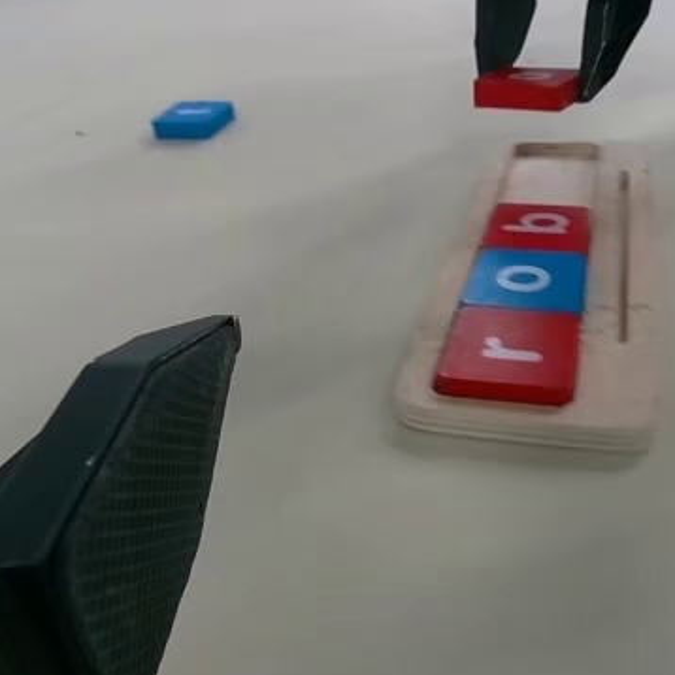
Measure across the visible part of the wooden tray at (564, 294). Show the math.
True size ≈ 5.6 cm
Edges: (438, 283), (650, 302)
Size in the image = √((650 - 438)² + (302 - 283)²) = 213 px
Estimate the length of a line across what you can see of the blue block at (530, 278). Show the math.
True size ≈ 3.0 cm
Edges: (469, 274), (582, 283)
Size in the image = √((582 - 469)² + (283 - 274)²) = 113 px
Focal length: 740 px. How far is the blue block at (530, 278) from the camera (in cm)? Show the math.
Depth = focal length × true size / size in the image = 740 × 3.0 / 113 = 19.6 cm
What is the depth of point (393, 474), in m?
0.155
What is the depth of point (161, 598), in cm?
7.3
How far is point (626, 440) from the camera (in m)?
0.153
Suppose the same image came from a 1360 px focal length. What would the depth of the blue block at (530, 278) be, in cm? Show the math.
Depth = focal length × true size / size in the image = 1360 × 3.0 / 113 = 36.1 cm
